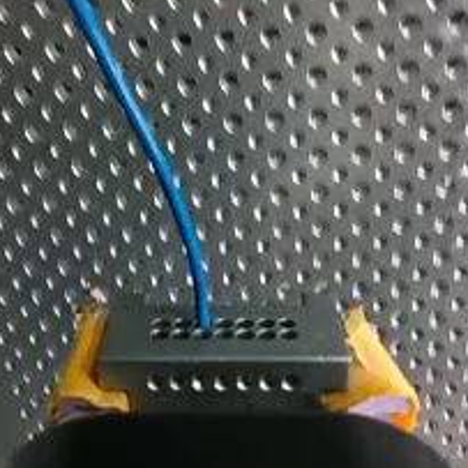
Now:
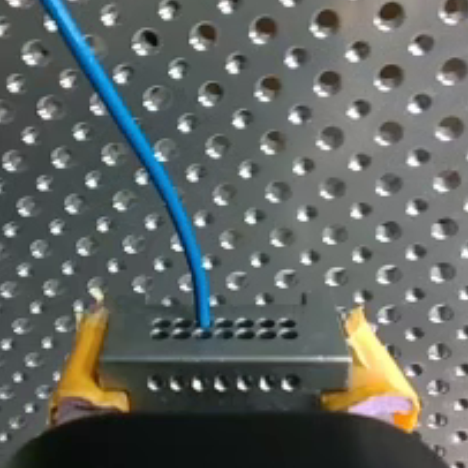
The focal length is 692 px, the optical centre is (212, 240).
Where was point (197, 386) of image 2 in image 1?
moved
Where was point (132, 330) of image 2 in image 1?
on the gripper
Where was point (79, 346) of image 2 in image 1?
on the gripper
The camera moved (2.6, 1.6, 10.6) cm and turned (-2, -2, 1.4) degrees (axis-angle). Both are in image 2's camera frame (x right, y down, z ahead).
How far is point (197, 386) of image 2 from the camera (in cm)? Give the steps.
Match in image 1: it moved, so can't triangulate
Depth by eye: about 11.6 cm
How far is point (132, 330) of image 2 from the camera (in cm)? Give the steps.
Match in image 1: it moves with the camera, so can't triangulate
Depth by eye: about 12.2 cm
